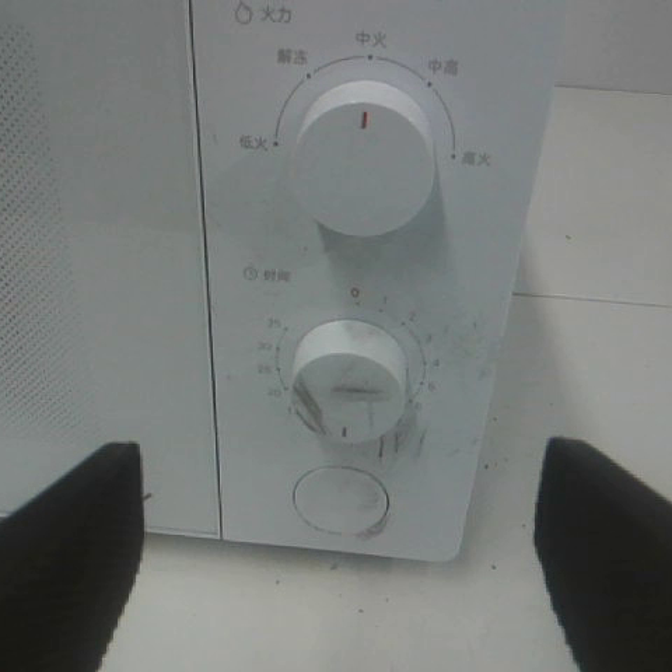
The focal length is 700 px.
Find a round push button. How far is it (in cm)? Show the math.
Pixel: (342, 503)
Edge pixels: (294, 501), (387, 501)
Apparent span = 387 - 294 = 93 px
True span ≈ 3.5 cm
Distance = focal length * true span / apparent span = 700 * 3.5 / 93 = 26.3 cm
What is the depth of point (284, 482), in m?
0.259
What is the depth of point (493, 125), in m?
0.185
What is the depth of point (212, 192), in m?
0.202
